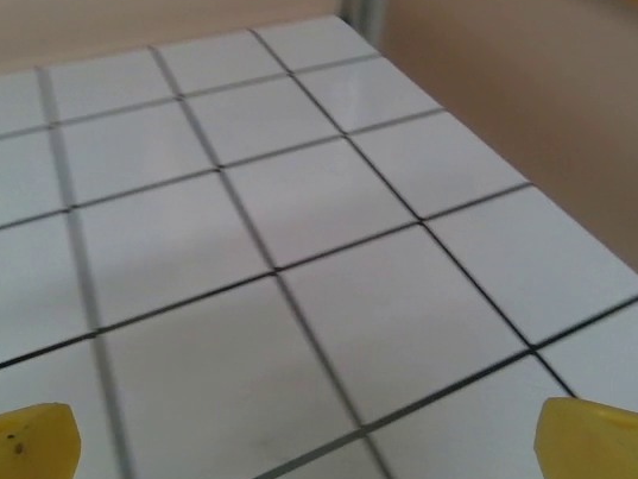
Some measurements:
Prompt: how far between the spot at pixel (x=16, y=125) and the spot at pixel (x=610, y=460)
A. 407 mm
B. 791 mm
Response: A. 407 mm

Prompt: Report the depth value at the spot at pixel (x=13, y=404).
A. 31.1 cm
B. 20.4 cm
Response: B. 20.4 cm

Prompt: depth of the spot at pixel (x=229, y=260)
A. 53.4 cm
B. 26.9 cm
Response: B. 26.9 cm

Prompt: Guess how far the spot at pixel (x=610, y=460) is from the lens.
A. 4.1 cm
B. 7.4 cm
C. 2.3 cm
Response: B. 7.4 cm

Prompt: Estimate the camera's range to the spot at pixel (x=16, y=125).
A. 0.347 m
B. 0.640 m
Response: A. 0.347 m

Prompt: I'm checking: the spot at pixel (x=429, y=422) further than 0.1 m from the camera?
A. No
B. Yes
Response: B. Yes

